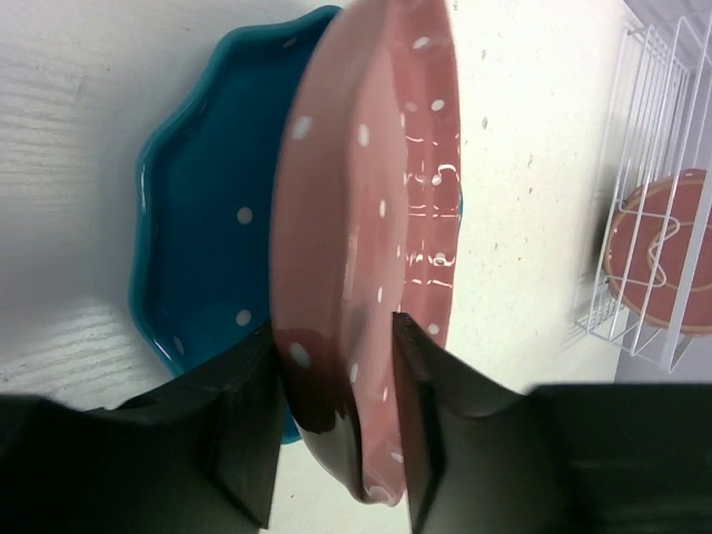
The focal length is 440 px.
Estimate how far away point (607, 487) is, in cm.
2.9
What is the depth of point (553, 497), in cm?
3.3
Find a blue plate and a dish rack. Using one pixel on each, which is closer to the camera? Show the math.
Blue plate: pixel (198, 297), depth ~ 17.0 cm
Dish rack: pixel (669, 127), depth ~ 70.7 cm
Compare the depths: 17.0 < 70.7
Closer: blue plate
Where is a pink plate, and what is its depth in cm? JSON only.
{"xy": [332, 225], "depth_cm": 10.4}
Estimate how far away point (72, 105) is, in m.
0.14
